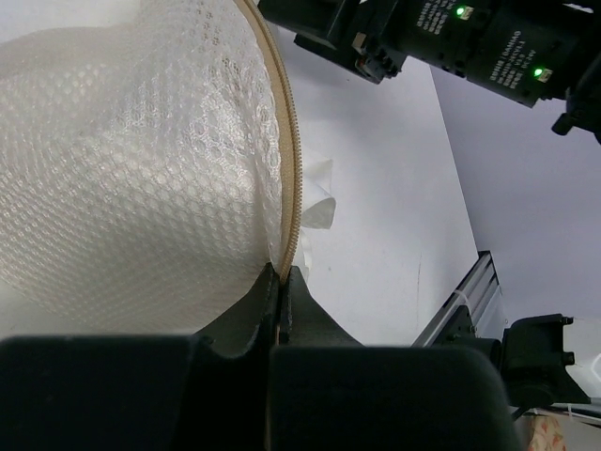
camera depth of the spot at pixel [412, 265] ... 18.2 inches.
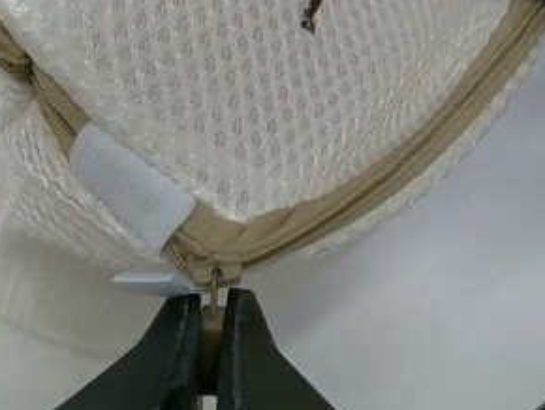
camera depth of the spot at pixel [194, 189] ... 5.5 inches.
